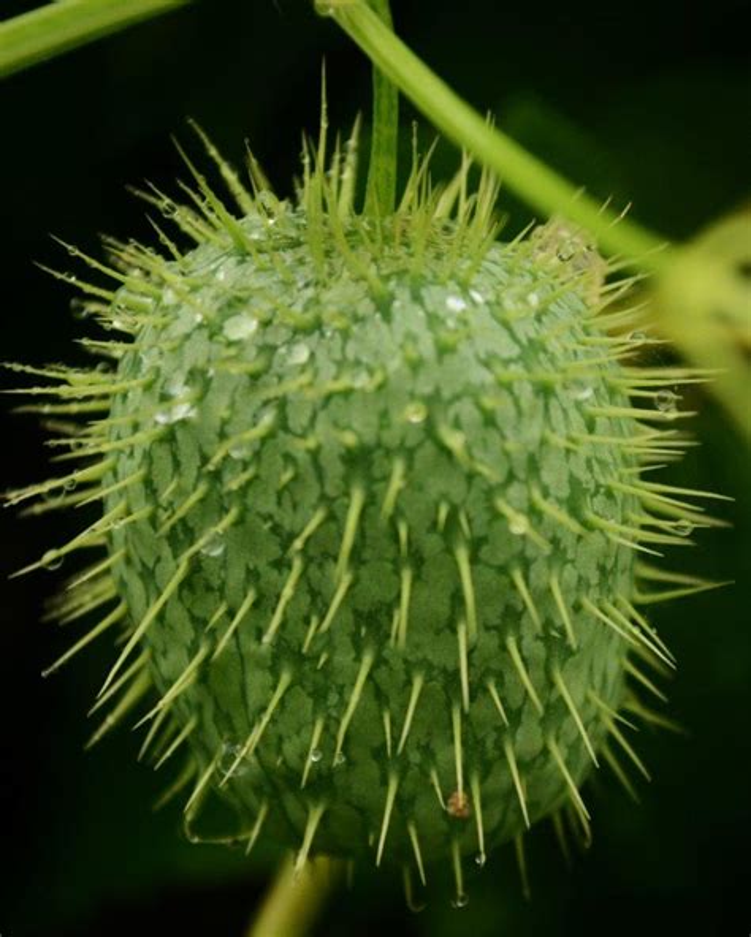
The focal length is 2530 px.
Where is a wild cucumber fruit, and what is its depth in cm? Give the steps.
Pixel: (369, 513)
Edges: (255, 171), (458, 893)
Size in pixels = √((458 - 255)² + (893 - 171)²) = 750 px
Real size ≈ 4.6 cm
Depth = focal length · real size / size in pixels = 2530 · 4.6 / 750 = 15.5 cm
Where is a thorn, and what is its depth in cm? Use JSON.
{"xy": [354, 701], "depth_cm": 15.1}
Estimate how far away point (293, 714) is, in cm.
15.5
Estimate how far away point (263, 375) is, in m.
0.15
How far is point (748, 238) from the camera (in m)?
0.20
